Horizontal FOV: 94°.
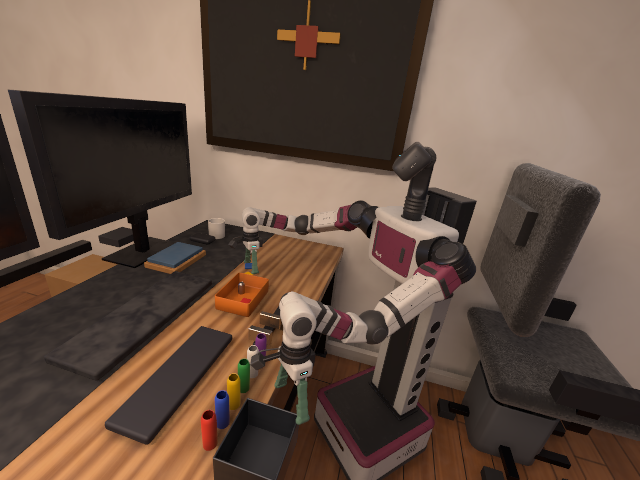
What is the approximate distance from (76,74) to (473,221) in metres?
2.42

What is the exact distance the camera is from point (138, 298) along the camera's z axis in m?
1.08

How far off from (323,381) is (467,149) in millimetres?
1469

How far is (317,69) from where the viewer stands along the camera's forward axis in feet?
4.50

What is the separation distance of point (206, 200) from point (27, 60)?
1.39 m

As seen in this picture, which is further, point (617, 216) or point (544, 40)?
point (617, 216)

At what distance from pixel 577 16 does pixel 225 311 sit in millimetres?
1733

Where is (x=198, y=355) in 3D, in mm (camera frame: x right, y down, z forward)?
(-355, 338, 873)

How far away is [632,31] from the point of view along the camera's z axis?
111.1cm

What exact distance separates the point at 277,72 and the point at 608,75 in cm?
136.7

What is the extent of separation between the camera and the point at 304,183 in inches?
65.28

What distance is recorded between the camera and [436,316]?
1129 mm

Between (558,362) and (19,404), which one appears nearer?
(19,404)

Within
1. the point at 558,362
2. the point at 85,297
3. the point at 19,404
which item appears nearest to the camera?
the point at 19,404

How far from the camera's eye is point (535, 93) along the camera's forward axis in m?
1.25

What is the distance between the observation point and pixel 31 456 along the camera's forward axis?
619 mm

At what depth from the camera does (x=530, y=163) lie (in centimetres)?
127.0

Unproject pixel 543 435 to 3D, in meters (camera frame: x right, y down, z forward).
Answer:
(1.004, 0.878, 1.341)

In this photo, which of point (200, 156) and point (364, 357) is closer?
point (200, 156)

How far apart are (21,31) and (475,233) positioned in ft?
9.34

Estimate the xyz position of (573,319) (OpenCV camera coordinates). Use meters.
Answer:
(1.311, 0.411, 1.544)

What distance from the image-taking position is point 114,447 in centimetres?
65.0

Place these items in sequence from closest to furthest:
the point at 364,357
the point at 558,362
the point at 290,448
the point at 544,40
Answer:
the point at 290,448 < the point at 544,40 < the point at 558,362 < the point at 364,357
